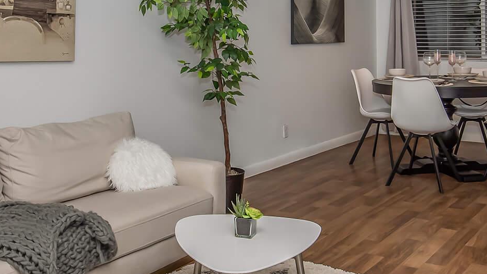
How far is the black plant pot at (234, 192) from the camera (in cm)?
402.3
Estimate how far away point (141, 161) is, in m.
3.174
